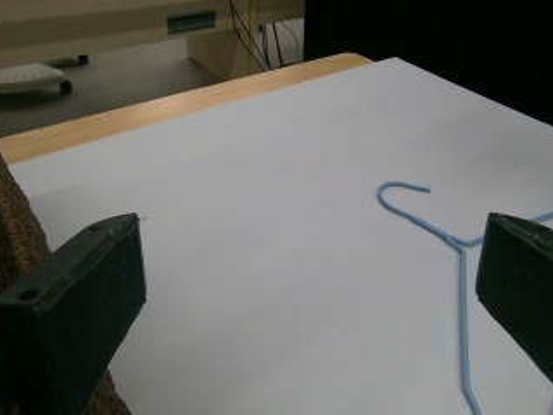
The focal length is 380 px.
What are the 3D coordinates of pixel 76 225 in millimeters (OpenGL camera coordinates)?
(-170, -16, -315)

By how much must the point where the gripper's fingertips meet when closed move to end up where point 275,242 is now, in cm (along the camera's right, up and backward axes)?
(-0.9, -2.4, -20.6)

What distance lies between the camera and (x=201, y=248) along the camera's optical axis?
30.8 centimetres

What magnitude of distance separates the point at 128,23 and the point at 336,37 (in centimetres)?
72.0

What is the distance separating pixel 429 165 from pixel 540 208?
0.378ft

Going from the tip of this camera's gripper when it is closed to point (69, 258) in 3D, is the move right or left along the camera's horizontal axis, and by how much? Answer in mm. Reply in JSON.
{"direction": "left", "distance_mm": 48}

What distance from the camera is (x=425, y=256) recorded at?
12.62 inches

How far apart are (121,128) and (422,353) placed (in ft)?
1.334

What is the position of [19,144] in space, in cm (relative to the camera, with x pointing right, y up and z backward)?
(-29.3, 7.2, -41.8)

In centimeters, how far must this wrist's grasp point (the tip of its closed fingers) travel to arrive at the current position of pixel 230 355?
16.2

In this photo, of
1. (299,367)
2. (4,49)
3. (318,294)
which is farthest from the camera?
(4,49)

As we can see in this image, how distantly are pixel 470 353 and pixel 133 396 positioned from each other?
0.221 m

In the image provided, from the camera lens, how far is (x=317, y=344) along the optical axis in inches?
9.96

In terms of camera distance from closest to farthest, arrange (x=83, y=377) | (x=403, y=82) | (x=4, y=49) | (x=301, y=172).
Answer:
(x=83, y=377), (x=301, y=172), (x=403, y=82), (x=4, y=49)

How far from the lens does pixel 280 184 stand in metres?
0.380

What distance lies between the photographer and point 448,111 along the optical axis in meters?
0.532

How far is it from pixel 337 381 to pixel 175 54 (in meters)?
2.066

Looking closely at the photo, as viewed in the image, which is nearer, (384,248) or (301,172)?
(384,248)

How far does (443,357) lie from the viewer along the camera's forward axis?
0.833 feet

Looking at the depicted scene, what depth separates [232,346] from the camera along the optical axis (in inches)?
9.70

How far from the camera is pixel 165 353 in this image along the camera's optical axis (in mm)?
239

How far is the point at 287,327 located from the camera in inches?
10.26

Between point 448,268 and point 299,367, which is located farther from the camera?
point 448,268

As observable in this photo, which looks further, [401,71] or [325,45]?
[325,45]

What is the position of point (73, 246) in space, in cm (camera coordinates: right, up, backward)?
(-4.1, -0.8, -7.4)

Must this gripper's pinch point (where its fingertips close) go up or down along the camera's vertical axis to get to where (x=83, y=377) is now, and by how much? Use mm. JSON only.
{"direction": "down", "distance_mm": 25}

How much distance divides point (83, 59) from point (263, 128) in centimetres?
181.9
